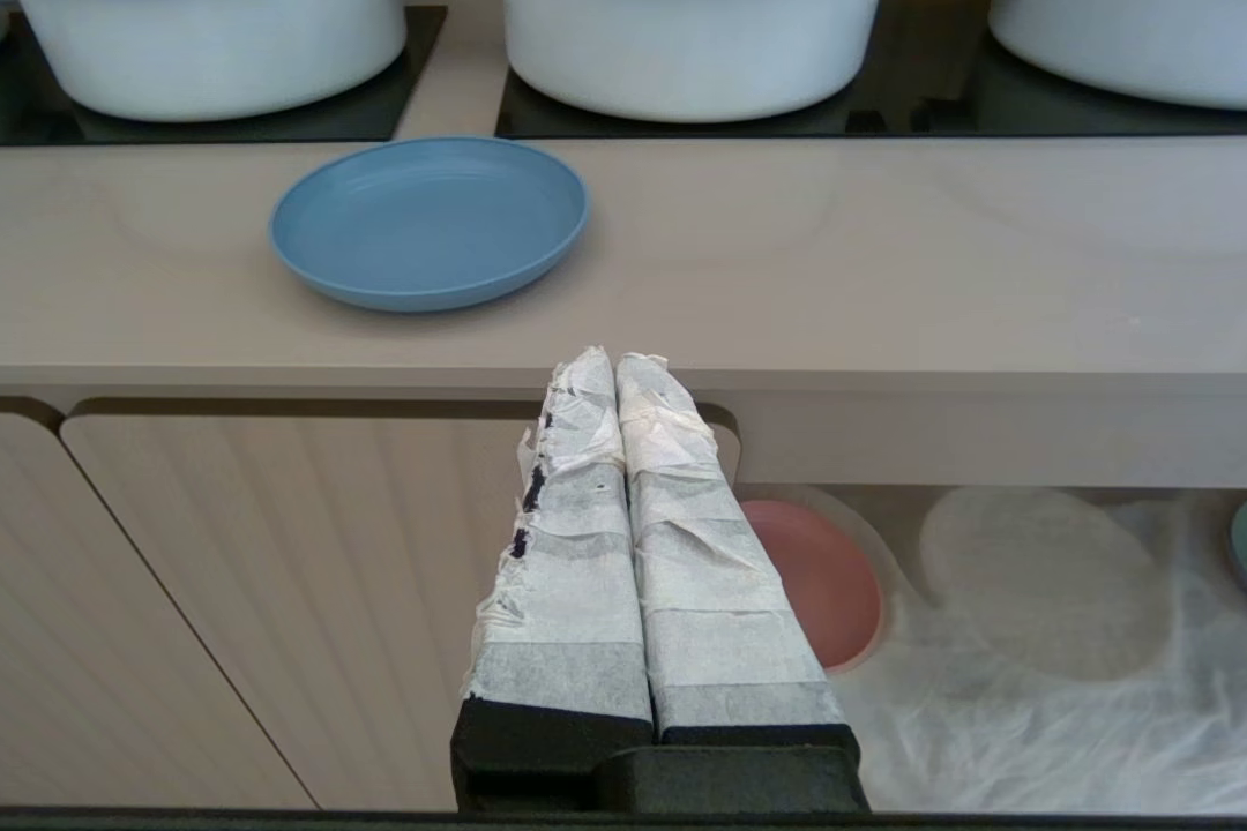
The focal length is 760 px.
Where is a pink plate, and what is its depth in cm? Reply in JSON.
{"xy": [822, 577], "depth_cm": 78.1}
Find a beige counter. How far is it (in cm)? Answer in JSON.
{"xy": [850, 266], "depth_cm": 46.4}
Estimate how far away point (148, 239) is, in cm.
50.3
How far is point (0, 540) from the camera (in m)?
0.519
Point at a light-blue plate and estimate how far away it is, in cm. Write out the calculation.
Position in the image: (430, 221)
Edges: (268, 237), (590, 213)
Size in the image = √((590 − 268)² + (237 − 213)²) = 323 px
Actual size ≈ 19.7 cm
Depth = focal length × actual size ÷ size in the image = 760 × 19.7 ÷ 323 = 46.4 cm
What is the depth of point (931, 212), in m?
0.504
